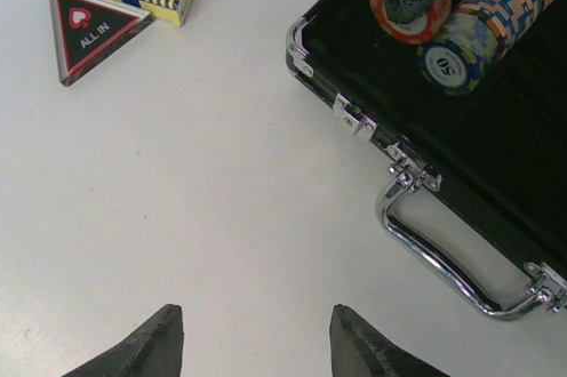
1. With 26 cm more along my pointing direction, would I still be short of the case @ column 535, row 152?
No.
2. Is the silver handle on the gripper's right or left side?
Confirmed: right.
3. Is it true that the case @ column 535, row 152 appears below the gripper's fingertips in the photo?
No.
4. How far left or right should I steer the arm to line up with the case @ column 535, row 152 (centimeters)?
From here, 16.3 cm right.
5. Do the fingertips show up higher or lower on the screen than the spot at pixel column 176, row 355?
The fingertips are higher in the shot.
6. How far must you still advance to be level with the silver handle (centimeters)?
Still 6.4 cm.
